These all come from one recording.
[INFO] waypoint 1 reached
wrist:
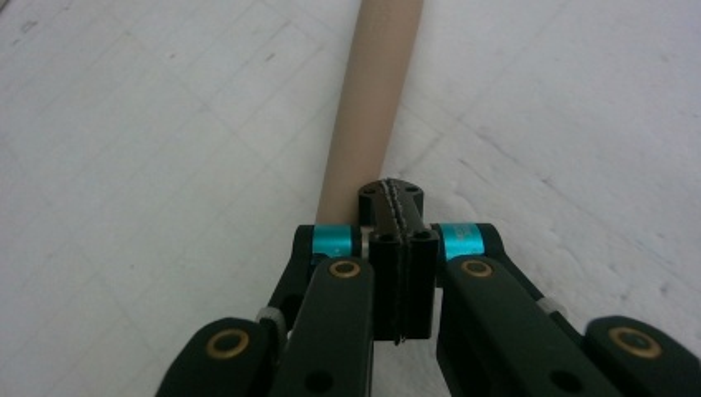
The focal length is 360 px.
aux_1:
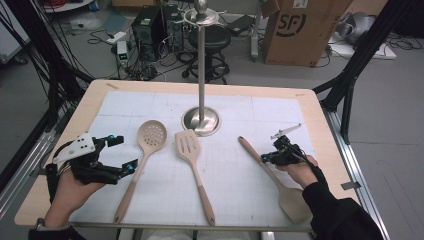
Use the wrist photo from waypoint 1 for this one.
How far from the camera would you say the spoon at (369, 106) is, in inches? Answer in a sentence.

The spoon at (369, 106) appears at a camera distance of 4.0 inches.

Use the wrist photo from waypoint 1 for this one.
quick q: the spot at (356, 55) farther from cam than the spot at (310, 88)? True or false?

false

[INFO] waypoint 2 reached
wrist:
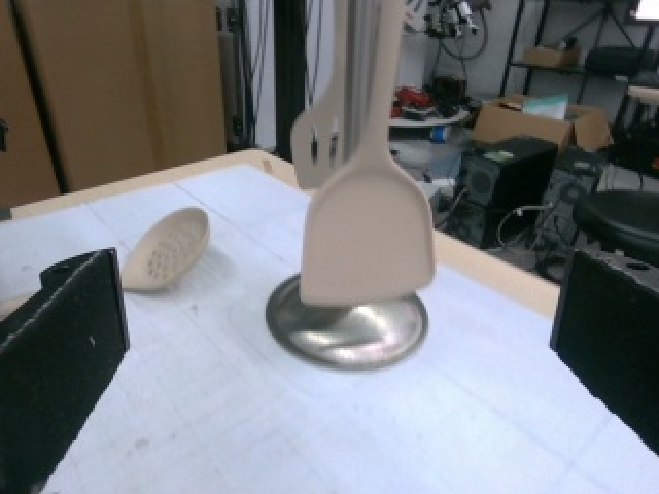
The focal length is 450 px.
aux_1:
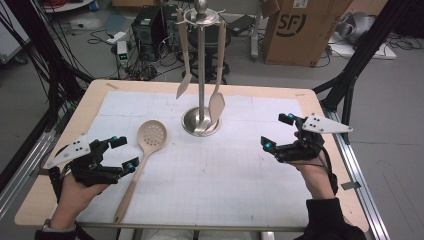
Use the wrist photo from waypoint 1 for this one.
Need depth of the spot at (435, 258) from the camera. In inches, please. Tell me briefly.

The spot at (435, 258) is at a depth of 2.9 inches.

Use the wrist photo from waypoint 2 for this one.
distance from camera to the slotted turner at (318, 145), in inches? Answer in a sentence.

The camera depth at the slotted turner at (318, 145) is 14.7 inches.

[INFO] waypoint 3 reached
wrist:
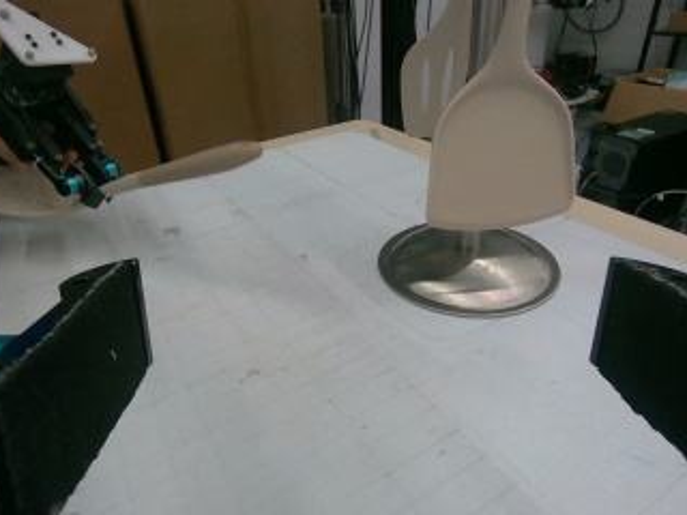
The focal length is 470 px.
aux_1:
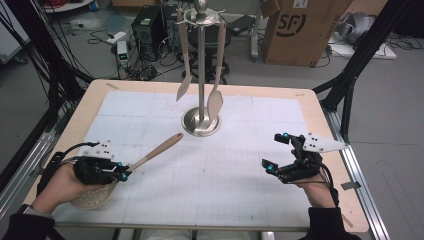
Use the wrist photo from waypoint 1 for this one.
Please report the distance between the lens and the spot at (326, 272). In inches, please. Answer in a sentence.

The camera sees the spot at (326, 272) at a depth of 2.6 inches.

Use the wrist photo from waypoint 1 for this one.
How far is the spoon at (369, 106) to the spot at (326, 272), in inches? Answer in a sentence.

Taking depth into account, the spoon at (369, 106) and the spot at (326, 272) are 2.1 inches apart.

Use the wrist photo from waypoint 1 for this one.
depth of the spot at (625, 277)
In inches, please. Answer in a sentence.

The camera sees the spot at (625, 277) at a depth of 4.0 inches.

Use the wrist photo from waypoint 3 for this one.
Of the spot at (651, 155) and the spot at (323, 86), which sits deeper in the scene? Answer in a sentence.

Out of the spot at (651, 155) and the spot at (323, 86), the one further from the camera is the spot at (323, 86).

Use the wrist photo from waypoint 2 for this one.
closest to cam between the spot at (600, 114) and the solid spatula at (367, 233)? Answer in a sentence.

Of the spot at (600, 114) and the solid spatula at (367, 233), the shallower in depth is the solid spatula at (367, 233).

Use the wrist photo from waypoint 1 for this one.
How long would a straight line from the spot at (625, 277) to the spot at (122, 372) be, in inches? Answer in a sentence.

The 3D distance between the spot at (625, 277) and the spot at (122, 372) comes to 6.3 inches.

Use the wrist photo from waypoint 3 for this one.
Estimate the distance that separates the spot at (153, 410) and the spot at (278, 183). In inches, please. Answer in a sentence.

The direct distance between the spot at (153, 410) and the spot at (278, 183) works out to 14.0 inches.

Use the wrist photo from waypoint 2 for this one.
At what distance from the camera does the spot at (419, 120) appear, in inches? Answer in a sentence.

The spot at (419, 120) appears at a camera distance of 114.3 inches.

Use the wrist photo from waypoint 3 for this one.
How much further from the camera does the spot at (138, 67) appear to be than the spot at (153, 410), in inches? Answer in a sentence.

The offset in depth of the spot at (138, 67) relative to the spot at (153, 410) is 58.1 inches.

